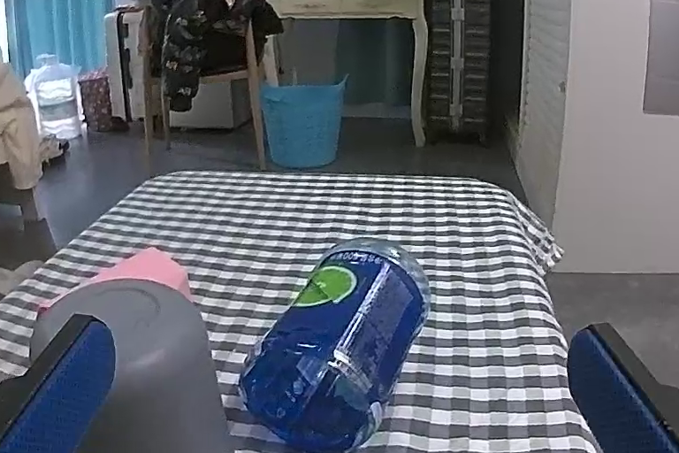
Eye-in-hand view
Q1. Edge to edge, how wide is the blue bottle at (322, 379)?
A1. 6 cm

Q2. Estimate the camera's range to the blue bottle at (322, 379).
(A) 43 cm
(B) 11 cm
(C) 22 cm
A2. C

